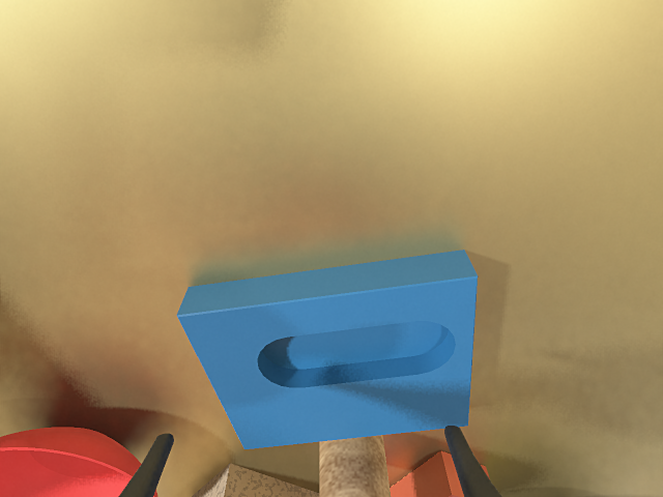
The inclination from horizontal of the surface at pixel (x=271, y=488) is 90°.
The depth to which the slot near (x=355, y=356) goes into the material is 9 mm.
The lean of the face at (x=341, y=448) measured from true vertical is 0°.
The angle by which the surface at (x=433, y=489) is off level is 90°.
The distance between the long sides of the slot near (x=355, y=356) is 28 mm.
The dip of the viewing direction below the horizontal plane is 56°.
